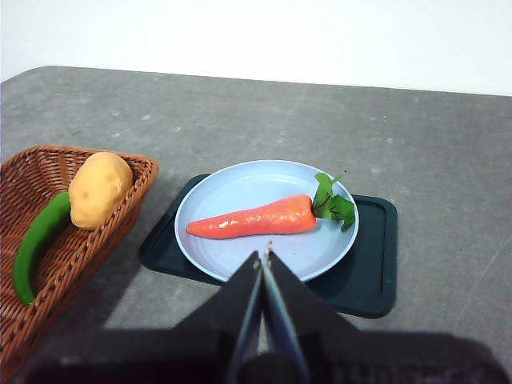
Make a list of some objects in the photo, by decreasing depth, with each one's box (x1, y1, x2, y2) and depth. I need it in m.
1. brown wicker basket: [0, 145, 158, 382], 0.457 m
2. green chili pepper: [12, 191, 70, 305], 0.383 m
3. yellow potato: [69, 152, 133, 230], 0.378 m
4. orange carrot: [186, 194, 316, 238], 0.377 m
5. light blue plate: [174, 160, 359, 282], 0.374 m
6. dark green tray: [139, 174, 398, 318], 0.347 m

